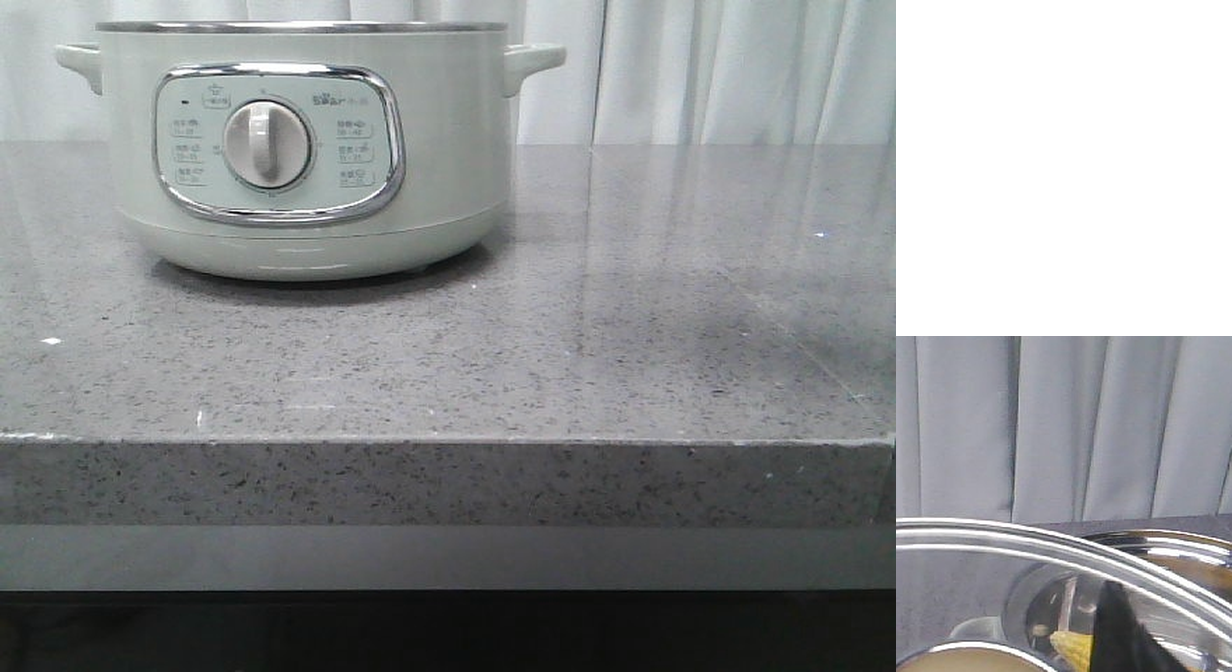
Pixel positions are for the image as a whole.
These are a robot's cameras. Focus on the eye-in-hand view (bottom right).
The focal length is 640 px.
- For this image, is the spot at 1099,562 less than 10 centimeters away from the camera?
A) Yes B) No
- B)
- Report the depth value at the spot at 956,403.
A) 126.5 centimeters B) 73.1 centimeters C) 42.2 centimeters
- B)
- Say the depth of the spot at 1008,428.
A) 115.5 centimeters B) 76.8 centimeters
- B)
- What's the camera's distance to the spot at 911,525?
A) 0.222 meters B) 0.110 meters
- A)
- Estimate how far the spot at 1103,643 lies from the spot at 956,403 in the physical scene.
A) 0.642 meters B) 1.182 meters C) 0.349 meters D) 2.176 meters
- A)
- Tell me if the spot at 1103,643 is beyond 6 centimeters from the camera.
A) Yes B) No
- A)
